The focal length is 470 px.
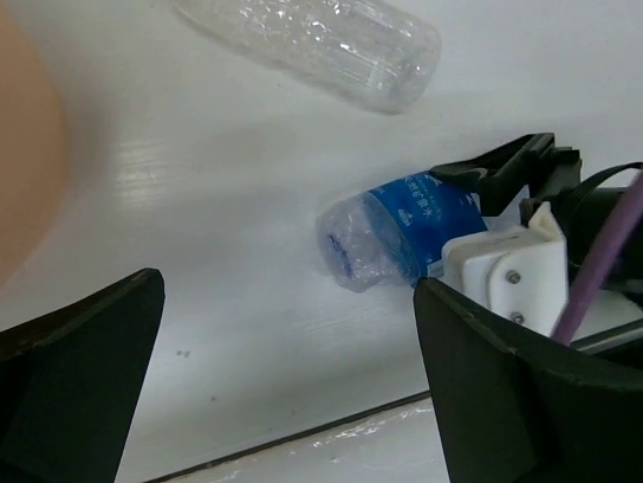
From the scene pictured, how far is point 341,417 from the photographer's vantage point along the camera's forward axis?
0.37m

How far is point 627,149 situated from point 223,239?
1.284 feet

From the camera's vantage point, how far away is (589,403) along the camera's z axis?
0.06 meters

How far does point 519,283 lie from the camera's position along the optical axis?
20.5cm

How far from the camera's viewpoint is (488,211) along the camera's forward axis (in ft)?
0.84

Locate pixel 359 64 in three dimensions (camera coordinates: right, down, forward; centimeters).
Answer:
(2.9, -13.4, 35.0)

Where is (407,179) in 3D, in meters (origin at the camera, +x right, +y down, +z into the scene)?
(0.062, -0.045, 0.341)

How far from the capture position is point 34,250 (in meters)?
0.28

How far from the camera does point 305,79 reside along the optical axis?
1.103ft

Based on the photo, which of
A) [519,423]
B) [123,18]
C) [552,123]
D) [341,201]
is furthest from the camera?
[552,123]

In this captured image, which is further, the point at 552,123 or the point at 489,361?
the point at 552,123

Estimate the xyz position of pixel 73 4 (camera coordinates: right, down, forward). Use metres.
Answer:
(-0.156, -0.149, 0.280)

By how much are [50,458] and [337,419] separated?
11.97 inches

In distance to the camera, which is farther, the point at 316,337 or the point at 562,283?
the point at 316,337

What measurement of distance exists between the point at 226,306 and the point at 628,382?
28.8cm

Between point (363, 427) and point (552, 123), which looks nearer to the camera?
point (363, 427)

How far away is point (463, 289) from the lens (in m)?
0.21

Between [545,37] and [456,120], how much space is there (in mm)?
119

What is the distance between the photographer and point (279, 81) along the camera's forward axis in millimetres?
330

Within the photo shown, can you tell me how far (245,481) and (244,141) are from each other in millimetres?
247

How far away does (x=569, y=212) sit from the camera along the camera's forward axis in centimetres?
25.1

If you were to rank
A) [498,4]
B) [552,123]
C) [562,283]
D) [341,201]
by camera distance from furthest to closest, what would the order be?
[552,123], [498,4], [341,201], [562,283]

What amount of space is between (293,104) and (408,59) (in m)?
0.10
